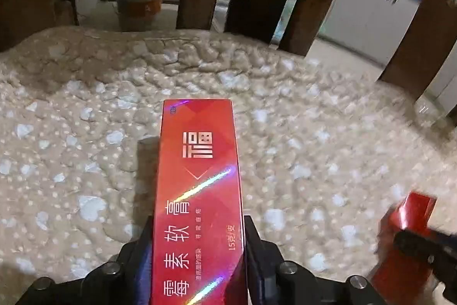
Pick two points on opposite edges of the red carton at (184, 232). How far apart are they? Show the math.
Actual span ≈ 3.9 cm
Opposite edges: (153, 233), (242, 232)
Apparent span = sqrt((242 - 153)^2 + (233 - 232)^2) = 89 px
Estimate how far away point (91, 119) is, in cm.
17.3
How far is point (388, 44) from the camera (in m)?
1.146
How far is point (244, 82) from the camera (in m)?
0.207
